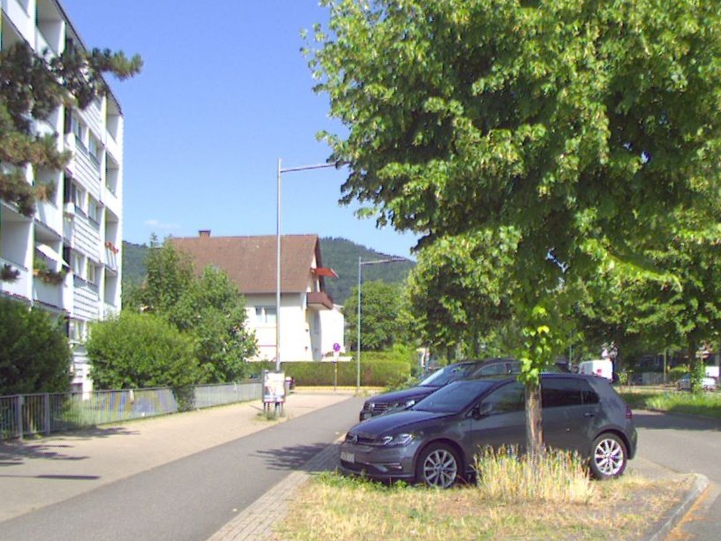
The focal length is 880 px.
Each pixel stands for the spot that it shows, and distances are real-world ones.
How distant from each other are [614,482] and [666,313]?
66.8ft

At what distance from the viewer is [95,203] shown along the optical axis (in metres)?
39.6

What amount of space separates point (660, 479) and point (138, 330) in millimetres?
17255

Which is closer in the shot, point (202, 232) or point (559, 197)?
point (559, 197)

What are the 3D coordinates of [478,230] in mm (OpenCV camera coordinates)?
(1113, -355, 8650)

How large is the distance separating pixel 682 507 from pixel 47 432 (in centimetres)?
1174

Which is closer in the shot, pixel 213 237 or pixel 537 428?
pixel 537 428

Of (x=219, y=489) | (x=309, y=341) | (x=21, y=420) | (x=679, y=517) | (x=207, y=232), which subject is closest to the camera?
(x=679, y=517)

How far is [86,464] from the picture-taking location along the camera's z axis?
11848 mm

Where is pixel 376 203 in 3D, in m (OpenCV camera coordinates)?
(0.17, -0.75, 10.51)

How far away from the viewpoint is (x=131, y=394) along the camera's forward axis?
21109 millimetres

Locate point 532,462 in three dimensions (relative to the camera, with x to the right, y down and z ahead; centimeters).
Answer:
(182, 198, 941)

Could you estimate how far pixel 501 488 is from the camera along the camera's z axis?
9.25m

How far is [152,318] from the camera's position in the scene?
28.3 m

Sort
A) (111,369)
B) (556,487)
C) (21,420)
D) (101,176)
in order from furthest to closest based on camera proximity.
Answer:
(101,176)
(111,369)
(21,420)
(556,487)

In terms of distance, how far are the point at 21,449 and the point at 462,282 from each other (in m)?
10.4

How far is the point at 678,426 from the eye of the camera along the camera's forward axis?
2187cm

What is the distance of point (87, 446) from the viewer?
46.9ft

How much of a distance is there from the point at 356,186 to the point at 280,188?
15824 millimetres

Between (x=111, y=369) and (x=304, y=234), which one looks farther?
(x=304, y=234)

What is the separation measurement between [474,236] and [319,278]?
65761mm

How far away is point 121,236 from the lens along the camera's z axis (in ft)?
145

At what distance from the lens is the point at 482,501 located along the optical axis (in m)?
8.89
